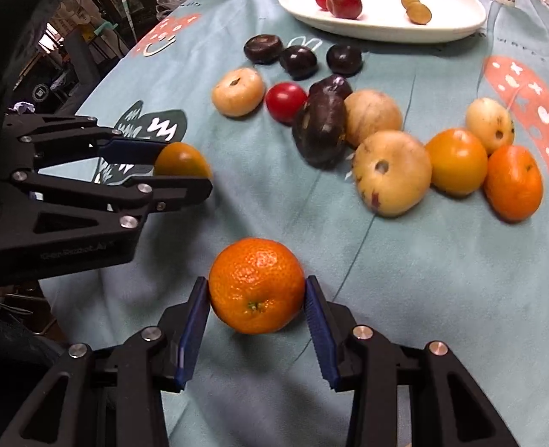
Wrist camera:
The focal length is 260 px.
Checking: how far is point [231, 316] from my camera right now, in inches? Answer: About 4.2 in.
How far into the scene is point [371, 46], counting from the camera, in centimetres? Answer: About 19.5 cm.
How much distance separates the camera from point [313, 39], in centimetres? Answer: About 21.9 cm.
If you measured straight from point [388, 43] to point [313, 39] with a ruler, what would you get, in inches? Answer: About 3.1 in.
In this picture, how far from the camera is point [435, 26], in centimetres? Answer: About 14.0 cm.
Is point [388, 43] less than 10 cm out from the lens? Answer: No.
